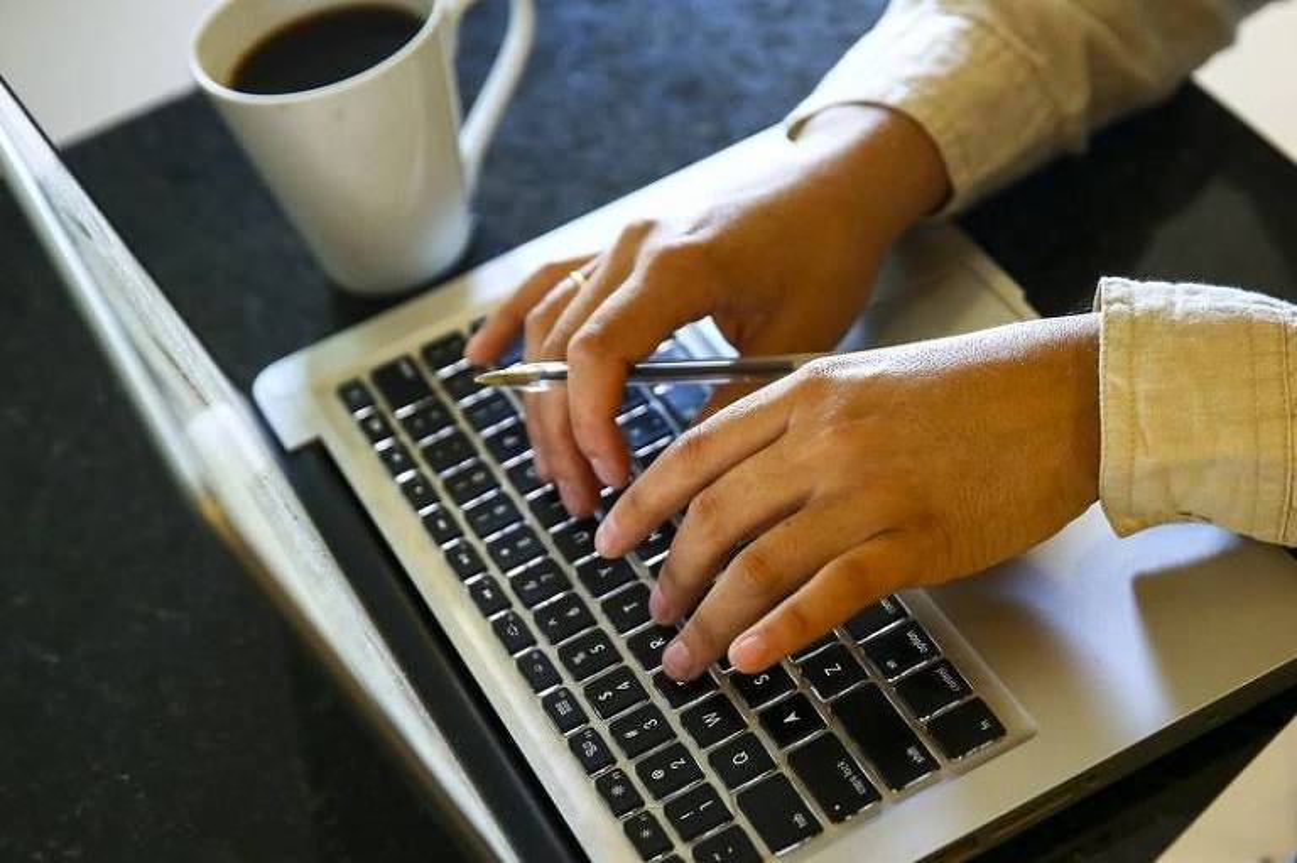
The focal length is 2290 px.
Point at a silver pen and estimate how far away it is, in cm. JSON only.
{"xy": [656, 370], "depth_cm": 78.7}
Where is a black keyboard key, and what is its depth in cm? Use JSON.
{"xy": [884, 737], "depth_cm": 70.9}
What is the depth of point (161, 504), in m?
0.863
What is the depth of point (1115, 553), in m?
0.742
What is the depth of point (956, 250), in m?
0.840
